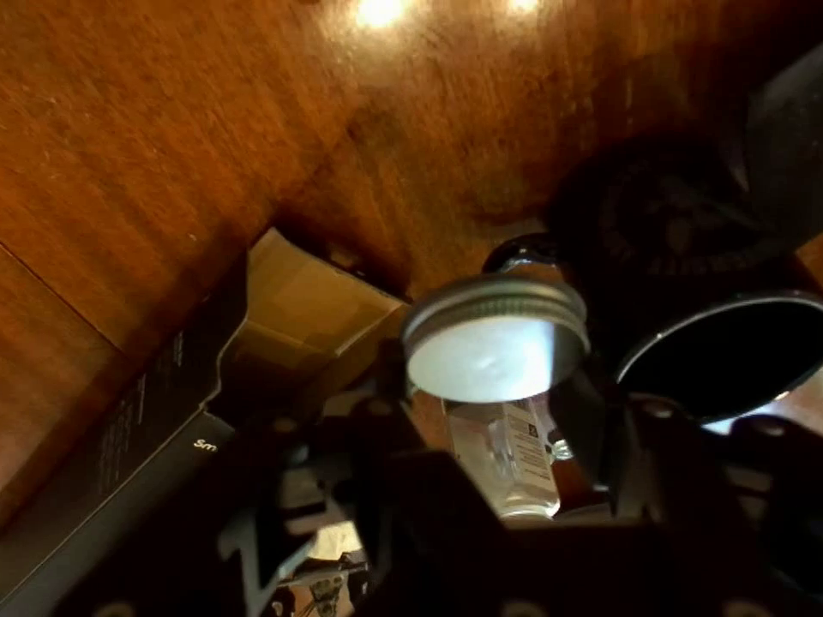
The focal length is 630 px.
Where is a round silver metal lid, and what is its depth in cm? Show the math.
Pixel: (493, 335)
Endpoints: (404, 347), (585, 329)
Span in the image = sqrt((585 - 404)^2 + (347 - 329)^2) = 182 px
Real span: about 4.0 cm
Depth = focal length * real span / span in the image = 630 * 4.0 / 182 = 13.8 cm
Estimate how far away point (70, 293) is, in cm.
31.2
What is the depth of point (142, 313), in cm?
32.7
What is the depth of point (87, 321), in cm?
32.9
